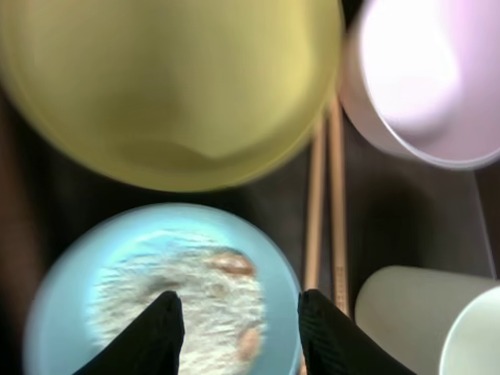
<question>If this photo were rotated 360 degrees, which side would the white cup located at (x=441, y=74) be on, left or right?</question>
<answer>right</answer>
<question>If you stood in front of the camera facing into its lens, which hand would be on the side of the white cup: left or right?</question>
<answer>left</answer>
